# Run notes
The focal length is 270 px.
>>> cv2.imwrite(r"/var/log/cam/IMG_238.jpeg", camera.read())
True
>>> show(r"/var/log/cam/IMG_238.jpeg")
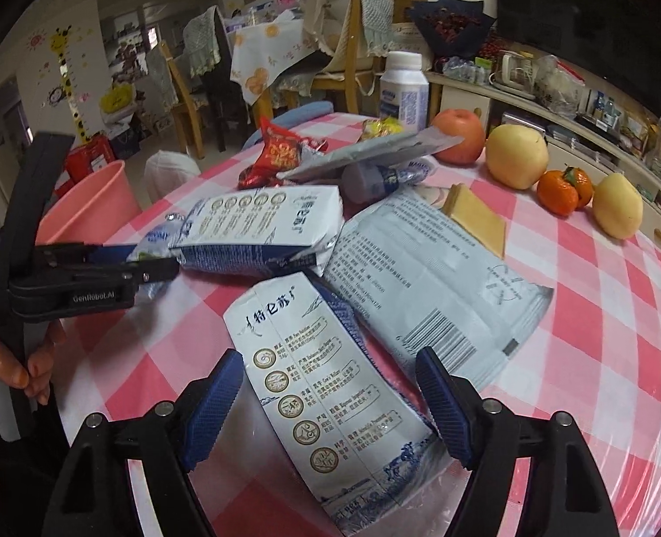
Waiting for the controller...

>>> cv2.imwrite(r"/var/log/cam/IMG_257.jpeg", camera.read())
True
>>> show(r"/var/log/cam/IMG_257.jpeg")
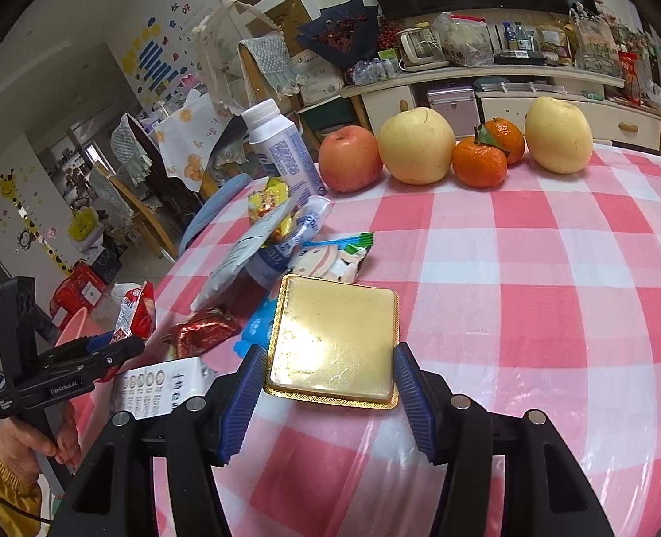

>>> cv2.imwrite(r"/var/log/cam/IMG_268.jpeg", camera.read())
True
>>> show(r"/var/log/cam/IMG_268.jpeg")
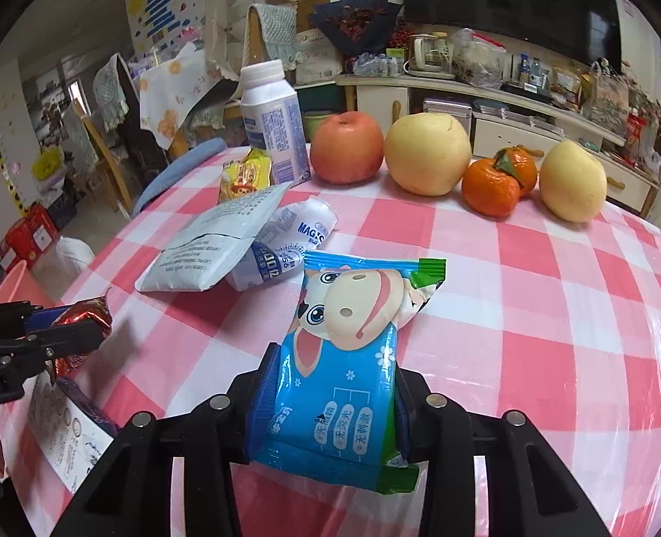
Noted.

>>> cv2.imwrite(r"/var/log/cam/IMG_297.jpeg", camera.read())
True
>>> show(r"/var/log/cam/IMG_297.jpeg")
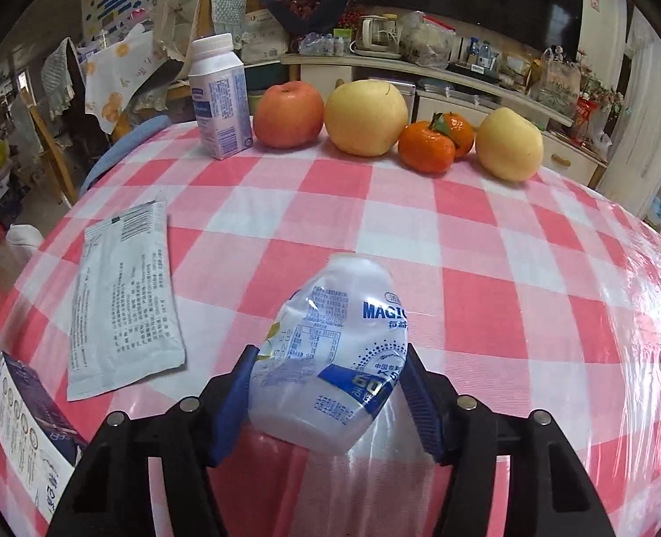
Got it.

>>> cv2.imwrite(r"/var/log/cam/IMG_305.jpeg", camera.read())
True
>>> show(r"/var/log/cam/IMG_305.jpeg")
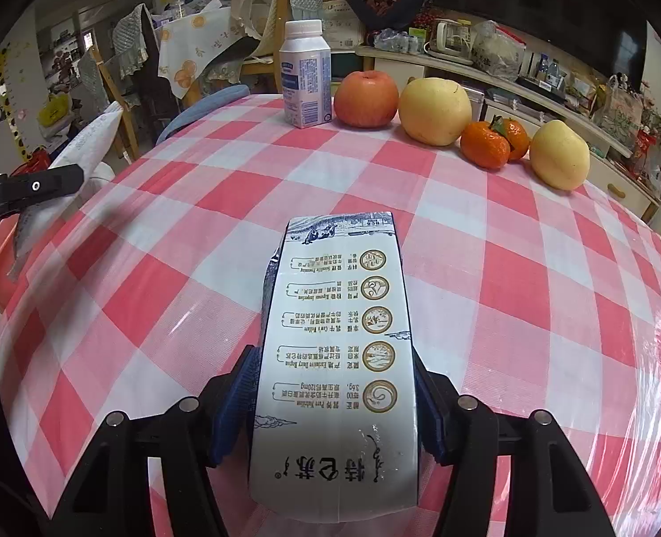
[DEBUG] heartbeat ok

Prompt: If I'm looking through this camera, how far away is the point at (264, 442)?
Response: about 7.5 cm

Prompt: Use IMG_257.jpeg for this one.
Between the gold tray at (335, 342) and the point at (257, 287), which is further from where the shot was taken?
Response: the point at (257, 287)

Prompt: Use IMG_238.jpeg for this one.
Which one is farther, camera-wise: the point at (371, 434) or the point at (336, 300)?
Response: the point at (336, 300)

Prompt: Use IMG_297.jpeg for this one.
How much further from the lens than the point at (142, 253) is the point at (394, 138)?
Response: about 8.6 cm

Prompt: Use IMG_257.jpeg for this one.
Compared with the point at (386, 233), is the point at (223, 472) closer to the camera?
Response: yes

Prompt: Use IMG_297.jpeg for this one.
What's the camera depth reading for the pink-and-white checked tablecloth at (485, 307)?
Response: about 14.2 cm

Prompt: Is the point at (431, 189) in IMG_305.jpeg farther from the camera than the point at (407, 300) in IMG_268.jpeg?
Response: yes

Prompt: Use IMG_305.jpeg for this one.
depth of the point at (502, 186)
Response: about 21.7 cm

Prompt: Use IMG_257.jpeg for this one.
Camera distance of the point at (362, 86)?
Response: about 106.7 cm

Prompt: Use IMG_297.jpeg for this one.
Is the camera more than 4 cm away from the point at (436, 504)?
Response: yes

